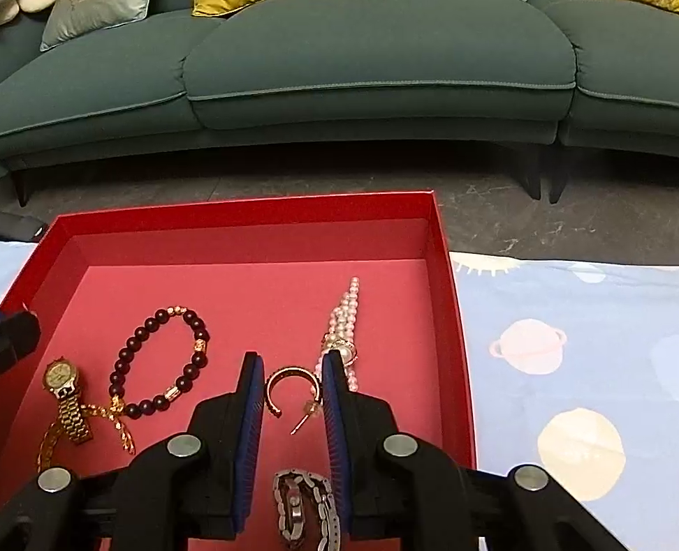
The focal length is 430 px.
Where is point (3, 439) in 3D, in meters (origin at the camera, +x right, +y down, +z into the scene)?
(-0.187, 0.098, 0.176)

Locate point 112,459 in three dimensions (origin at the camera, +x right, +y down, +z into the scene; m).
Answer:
(-0.108, 0.093, 0.176)

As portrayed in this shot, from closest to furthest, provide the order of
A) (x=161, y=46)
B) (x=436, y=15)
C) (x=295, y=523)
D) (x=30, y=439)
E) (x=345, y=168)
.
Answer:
(x=295, y=523) < (x=30, y=439) < (x=436, y=15) < (x=161, y=46) < (x=345, y=168)

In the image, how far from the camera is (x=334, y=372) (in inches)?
4.45

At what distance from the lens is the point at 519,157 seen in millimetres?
971

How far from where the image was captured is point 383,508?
0.07 meters

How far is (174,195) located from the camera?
100.1 cm

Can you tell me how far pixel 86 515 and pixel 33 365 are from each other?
0.671 feet

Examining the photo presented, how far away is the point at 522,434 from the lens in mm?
175

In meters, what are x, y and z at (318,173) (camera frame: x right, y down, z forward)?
(-0.048, -0.241, 0.996)

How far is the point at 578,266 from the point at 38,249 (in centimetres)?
33.3

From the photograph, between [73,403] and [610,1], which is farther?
[610,1]

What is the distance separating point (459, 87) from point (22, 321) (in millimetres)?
670

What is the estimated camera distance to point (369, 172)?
0.98 metres

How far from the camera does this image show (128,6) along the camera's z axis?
867 millimetres

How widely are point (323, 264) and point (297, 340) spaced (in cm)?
5.4

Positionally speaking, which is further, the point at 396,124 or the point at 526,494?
the point at 396,124

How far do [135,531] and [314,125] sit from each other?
75.2cm

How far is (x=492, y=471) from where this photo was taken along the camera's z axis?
0.542ft

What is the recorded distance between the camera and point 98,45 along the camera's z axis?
2.598 feet

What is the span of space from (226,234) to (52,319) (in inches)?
5.12

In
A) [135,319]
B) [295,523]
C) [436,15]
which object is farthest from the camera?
[436,15]

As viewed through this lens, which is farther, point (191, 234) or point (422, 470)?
point (191, 234)
